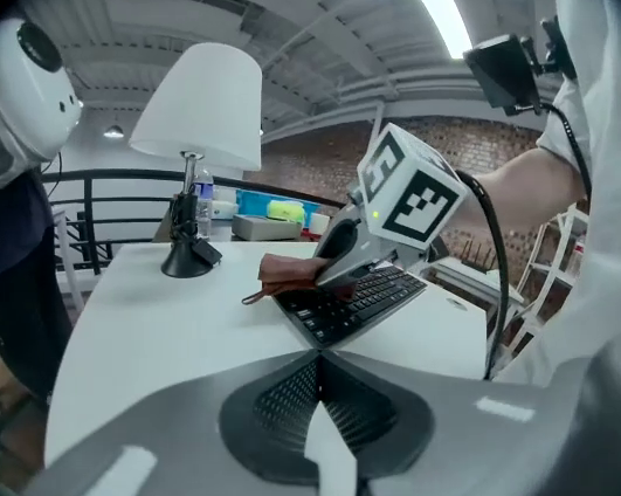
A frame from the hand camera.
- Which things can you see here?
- Lamp, keyboard, brown cloth, marked gripper, bottle, white table, brick wall
- Camera-to-surface at (383,335) range? Round it.
- The depth is 22 cm.
- Camera-to-surface at (273,330) range? Round it.
- Depth: 20 cm.
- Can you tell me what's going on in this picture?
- A hand-held gripper with black-and-white markers holds a brown cloth over a black keyboard on a white table, with a lamp standing nearby.
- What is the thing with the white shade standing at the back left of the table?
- A table lamp
